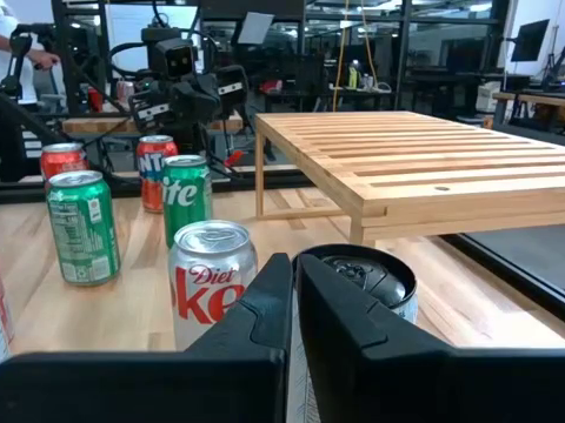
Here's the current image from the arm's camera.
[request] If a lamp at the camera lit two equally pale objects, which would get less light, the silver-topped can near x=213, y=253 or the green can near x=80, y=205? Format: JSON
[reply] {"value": "the green can"}
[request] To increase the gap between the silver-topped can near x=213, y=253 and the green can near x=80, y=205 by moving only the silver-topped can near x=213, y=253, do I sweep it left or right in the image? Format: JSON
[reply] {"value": "right"}
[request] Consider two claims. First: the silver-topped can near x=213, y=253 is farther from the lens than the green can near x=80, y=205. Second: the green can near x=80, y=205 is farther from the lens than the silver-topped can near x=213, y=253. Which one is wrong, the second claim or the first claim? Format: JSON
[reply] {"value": "the first claim"}
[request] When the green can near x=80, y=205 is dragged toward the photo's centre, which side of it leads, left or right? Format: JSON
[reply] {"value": "right"}
